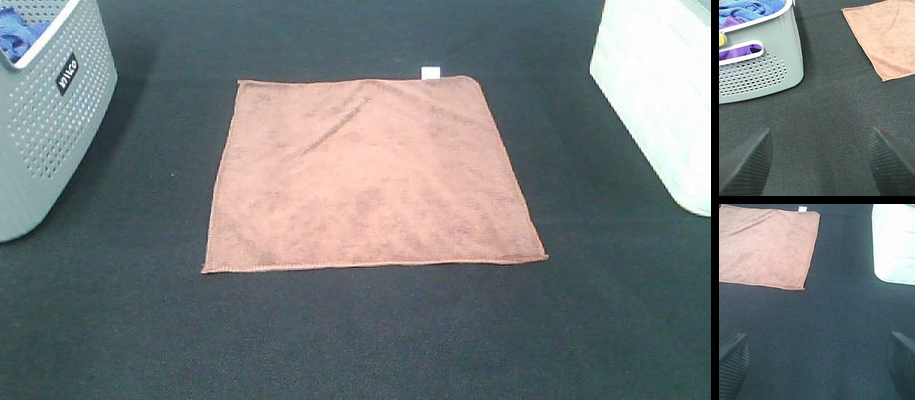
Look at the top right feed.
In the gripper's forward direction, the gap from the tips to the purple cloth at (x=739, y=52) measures 0.297 m.
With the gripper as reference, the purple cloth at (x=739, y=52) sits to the left.
